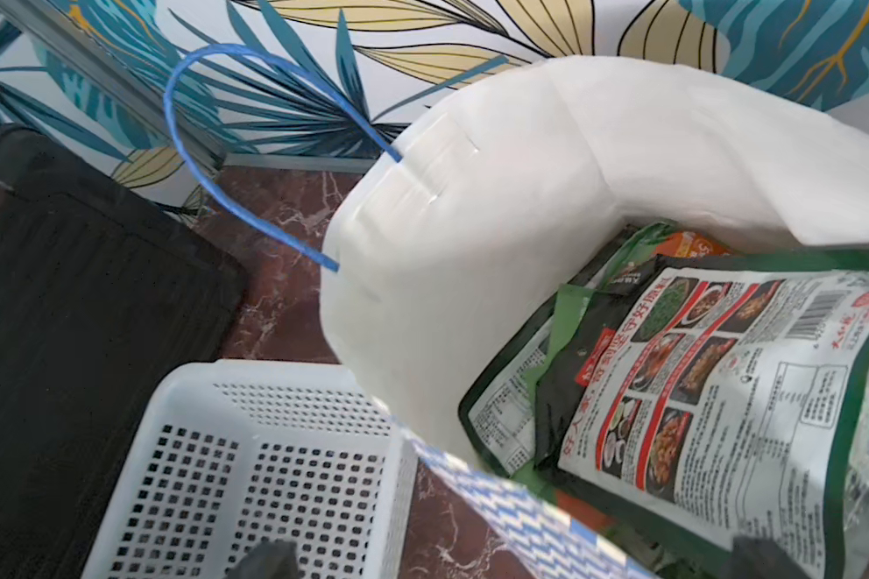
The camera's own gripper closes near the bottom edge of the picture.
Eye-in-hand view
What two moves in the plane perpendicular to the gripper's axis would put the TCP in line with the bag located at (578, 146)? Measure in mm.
The in-plane displacement from the gripper axis to the bag located at (578, 146) amounts to 45 mm to the right and 46 mm down.

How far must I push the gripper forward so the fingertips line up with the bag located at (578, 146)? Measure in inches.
Roughly 13.0 in.

